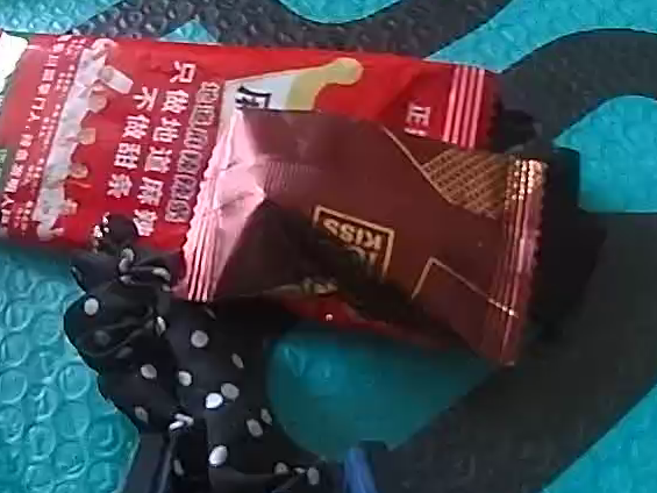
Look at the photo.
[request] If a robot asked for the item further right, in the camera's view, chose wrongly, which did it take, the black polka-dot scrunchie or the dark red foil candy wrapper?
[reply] the black polka-dot scrunchie
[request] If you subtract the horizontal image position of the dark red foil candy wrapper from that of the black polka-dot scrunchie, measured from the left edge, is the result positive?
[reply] no
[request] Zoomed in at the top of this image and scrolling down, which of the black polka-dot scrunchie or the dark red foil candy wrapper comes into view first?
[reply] the dark red foil candy wrapper
